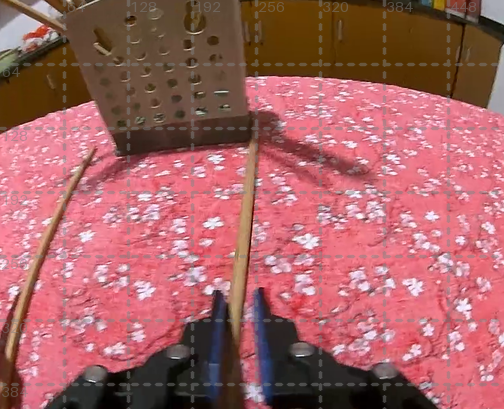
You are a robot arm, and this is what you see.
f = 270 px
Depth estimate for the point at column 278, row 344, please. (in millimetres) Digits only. 81
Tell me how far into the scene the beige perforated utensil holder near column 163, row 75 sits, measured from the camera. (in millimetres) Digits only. 183
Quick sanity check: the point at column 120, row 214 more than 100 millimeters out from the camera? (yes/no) yes
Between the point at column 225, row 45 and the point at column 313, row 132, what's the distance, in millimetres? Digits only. 107
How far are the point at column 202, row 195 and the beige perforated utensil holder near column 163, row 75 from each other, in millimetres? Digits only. 98
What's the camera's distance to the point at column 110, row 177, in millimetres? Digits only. 209
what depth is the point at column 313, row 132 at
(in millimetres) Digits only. 233
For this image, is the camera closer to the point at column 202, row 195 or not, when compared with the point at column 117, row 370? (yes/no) no
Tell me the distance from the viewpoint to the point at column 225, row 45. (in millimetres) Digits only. 169
